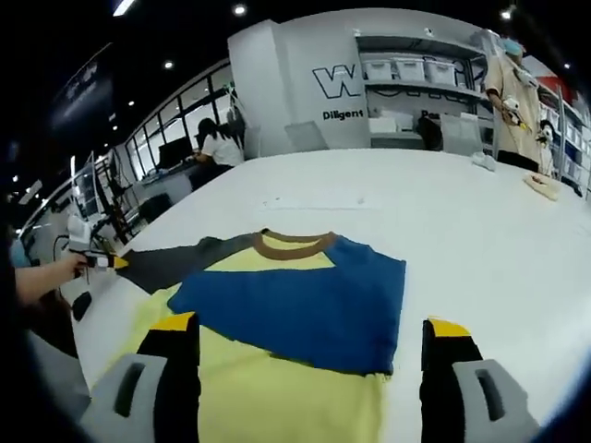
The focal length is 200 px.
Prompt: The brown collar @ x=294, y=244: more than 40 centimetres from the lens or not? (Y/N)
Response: N

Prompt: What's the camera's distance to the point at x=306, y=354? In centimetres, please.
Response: 15.4

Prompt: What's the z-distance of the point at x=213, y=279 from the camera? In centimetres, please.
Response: 25.8

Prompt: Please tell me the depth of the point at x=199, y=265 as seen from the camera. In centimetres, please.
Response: 28.8

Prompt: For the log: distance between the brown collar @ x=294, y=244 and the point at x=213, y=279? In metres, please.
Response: 0.135

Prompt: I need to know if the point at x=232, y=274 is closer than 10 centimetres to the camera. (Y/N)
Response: N

